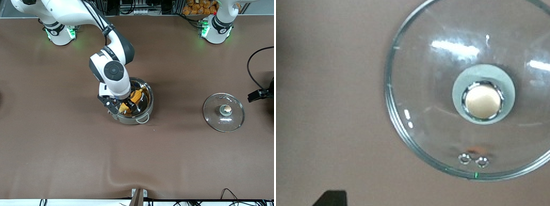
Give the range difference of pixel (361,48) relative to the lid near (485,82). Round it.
~7 centimetres
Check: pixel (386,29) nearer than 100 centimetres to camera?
yes
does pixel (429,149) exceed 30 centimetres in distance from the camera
yes
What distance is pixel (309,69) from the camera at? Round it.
~53 centimetres
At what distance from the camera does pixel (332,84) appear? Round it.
~53 centimetres
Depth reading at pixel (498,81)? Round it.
~44 centimetres
